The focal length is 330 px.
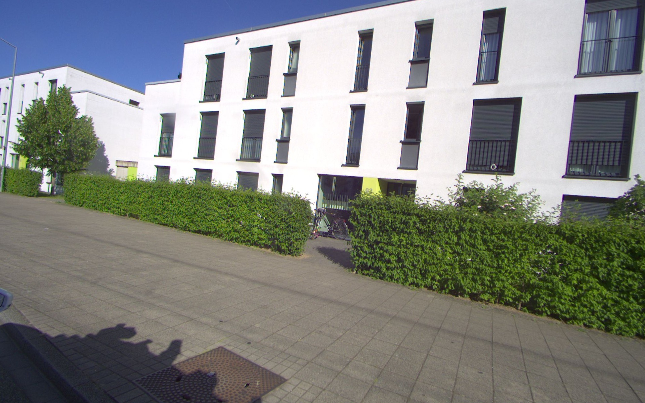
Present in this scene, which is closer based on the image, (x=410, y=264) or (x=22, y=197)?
(x=410, y=264)

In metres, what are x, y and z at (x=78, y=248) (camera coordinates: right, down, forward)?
(-4.89, 0.72, 6.60)

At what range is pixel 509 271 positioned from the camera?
5592 millimetres

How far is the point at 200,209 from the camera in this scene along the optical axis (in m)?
10.3

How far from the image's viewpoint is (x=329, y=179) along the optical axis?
592 inches

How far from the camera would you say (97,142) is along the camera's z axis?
76.7 ft

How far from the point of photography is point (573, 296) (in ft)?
16.9

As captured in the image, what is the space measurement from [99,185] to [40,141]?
25.5ft

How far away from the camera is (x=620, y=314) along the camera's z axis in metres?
4.87

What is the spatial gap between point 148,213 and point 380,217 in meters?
9.39

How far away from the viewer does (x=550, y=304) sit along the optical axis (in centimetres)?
532

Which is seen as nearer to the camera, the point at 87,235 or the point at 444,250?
the point at 444,250

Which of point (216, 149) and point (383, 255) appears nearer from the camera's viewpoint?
point (383, 255)

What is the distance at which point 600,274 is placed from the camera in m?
4.94

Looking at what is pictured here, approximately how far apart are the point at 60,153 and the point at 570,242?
2409 cm

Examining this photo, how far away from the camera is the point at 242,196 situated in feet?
30.8

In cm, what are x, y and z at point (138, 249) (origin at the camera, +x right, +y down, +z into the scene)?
(-393, 79, 704)

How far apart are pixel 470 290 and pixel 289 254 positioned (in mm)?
4406

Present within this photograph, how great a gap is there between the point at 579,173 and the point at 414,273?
23.1ft

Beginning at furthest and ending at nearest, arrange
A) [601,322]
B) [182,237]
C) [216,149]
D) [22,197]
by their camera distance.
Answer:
[22,197] → [216,149] → [182,237] → [601,322]

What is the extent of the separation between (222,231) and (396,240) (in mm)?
5570

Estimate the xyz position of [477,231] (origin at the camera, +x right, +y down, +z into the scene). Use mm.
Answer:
(2735, 363, 5885)

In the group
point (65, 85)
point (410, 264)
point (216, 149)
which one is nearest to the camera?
point (410, 264)
